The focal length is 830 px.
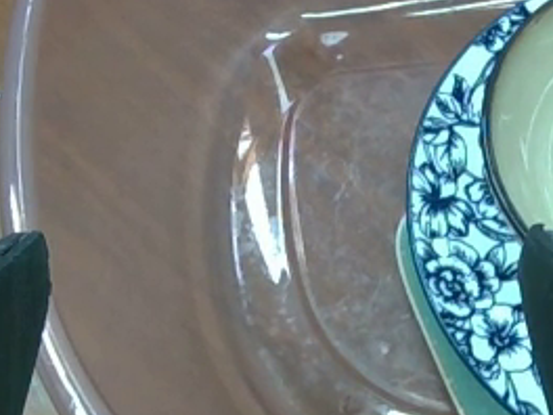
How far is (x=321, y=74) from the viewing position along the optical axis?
0.448 metres

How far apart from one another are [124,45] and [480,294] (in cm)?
26.8

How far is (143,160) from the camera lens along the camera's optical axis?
452mm

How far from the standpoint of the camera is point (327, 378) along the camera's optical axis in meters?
0.390

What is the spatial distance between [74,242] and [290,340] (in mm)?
130

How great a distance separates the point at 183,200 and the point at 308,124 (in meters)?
0.078

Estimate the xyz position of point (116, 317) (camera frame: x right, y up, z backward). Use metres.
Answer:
(-0.081, -0.055, -0.424)

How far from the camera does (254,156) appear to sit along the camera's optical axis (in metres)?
0.439

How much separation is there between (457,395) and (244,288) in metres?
0.120

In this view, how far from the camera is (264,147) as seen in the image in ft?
1.440

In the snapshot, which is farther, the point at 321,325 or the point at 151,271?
the point at 151,271

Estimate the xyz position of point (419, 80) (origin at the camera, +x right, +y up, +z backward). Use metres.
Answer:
(0.076, 0.067, -0.433)

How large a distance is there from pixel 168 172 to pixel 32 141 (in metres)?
0.161

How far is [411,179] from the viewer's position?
1.081 ft

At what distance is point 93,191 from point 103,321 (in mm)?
73

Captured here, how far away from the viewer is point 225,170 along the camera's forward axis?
1.442ft

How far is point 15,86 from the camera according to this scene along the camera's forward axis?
11.54 inches

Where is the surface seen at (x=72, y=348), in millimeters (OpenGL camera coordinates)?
(-62, -42, -254)

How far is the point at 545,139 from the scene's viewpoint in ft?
0.974
